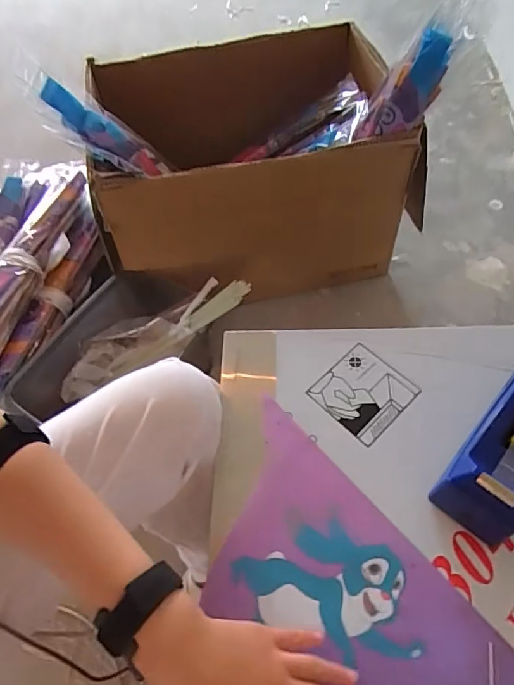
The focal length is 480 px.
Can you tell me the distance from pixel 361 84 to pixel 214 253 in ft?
1.605

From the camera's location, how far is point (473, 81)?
141.1 centimetres

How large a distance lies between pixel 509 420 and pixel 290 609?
258 mm

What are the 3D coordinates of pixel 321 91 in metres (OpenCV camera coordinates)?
(0.148, -0.580, 1.118)

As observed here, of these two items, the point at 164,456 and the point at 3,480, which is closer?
the point at 3,480

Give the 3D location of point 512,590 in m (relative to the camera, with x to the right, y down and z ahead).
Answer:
(0.226, 0.220, 0.428)

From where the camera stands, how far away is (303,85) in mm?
1116

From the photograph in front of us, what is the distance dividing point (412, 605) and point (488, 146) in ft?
4.426

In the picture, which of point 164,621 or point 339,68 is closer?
point 164,621

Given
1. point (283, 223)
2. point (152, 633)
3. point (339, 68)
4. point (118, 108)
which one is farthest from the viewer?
point (118, 108)

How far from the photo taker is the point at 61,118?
862 mm

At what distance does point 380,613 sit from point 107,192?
77.2 cm

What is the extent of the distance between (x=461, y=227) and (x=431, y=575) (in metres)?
1.032

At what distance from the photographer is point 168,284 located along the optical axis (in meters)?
1.063

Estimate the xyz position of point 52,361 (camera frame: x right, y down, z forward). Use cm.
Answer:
(-42.4, 3.9, 100.1)

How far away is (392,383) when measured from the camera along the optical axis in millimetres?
542

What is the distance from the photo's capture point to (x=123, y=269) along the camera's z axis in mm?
1026

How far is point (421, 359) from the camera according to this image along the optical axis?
56.6cm

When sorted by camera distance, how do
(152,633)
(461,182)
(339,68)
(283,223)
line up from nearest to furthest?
(152,633) < (283,223) < (339,68) < (461,182)

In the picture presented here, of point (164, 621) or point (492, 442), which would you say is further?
point (492, 442)

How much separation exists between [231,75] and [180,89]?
0.128 meters

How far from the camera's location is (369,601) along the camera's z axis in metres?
0.433

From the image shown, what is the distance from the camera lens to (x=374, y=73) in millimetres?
1007
